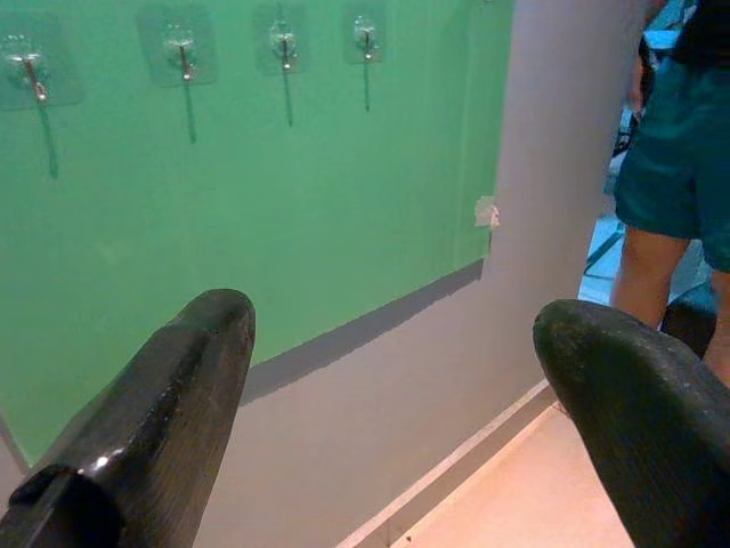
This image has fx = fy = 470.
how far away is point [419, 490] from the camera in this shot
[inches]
33.7
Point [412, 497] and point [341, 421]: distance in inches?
12.4
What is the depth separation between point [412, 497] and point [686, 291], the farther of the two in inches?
6.8
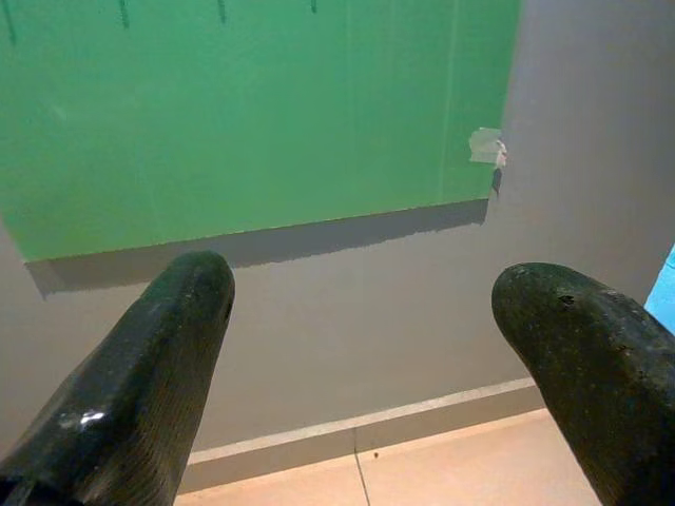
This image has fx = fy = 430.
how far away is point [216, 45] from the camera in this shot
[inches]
16.6
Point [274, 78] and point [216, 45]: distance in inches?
2.5
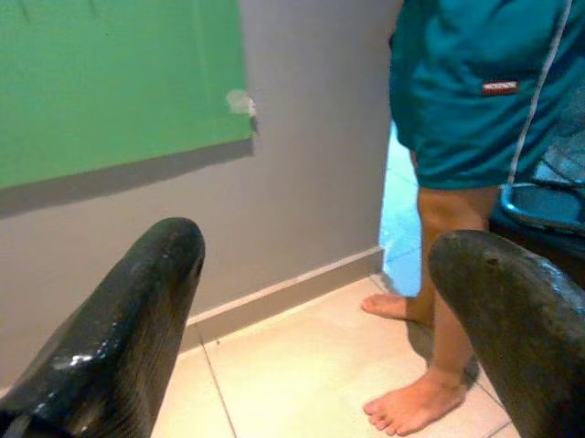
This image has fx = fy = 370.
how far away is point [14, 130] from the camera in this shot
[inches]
23.0
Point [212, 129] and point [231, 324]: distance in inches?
20.7
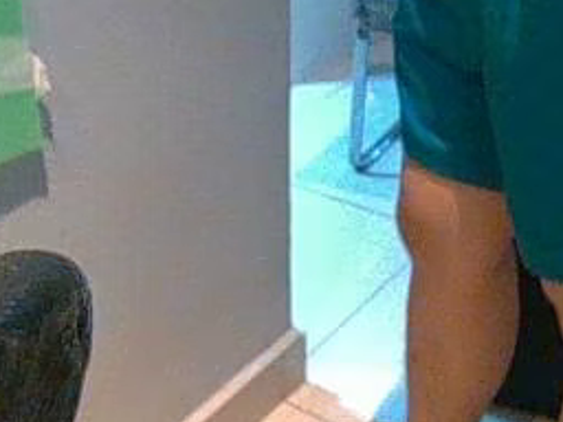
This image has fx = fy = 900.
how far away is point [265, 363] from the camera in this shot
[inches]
44.3
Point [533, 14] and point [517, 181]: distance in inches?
5.0
